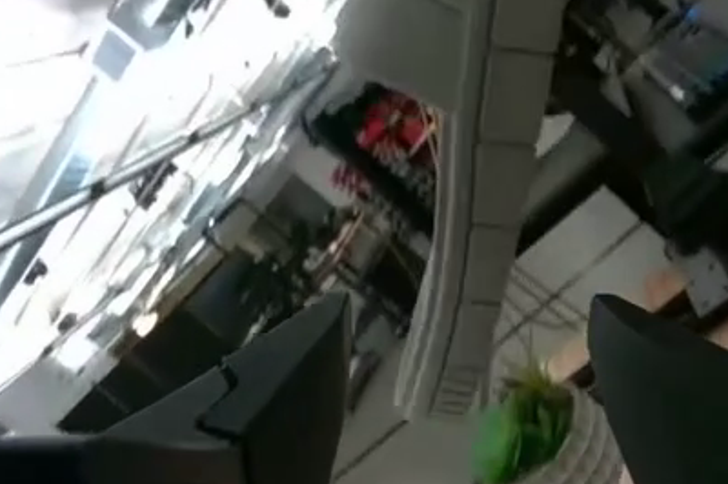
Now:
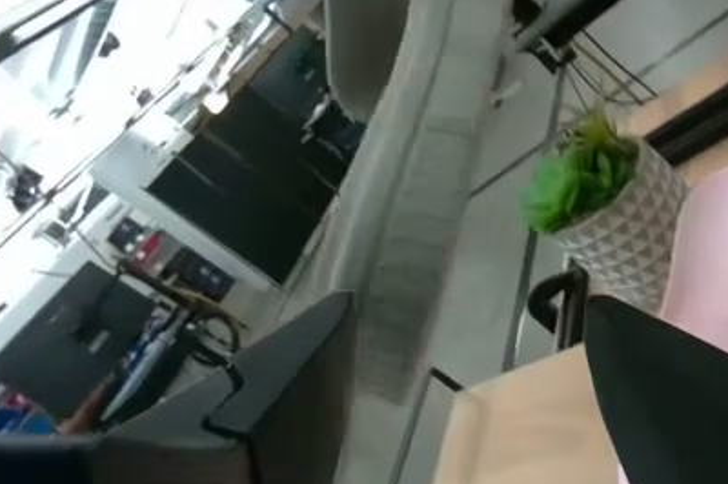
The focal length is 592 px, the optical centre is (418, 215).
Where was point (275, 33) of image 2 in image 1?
[209, 254]
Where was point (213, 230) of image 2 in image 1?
hidden
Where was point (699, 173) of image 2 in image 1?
hidden
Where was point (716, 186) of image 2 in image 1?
hidden
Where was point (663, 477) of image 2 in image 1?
on the gripper
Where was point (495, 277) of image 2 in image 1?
out of view
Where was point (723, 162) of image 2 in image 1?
hidden
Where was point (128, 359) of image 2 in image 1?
out of view
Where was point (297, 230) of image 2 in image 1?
hidden
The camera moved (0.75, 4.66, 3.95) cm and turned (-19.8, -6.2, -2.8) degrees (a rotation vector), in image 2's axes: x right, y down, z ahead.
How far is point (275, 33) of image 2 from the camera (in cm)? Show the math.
Same point in image 1: (209, 254)
Lens distortion: small
Without the rotation = (209, 254) rotated by (19.8, 6.2, 2.8) degrees = (276, 38)
Shift in y = 38 − 33 = 5 px, too small to triangulate
Estimated depth ≈ 475.9 cm
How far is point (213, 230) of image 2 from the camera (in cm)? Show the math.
Same point in image 1: hidden, so can't triangulate
Estimated depth ≈ 457.0 cm
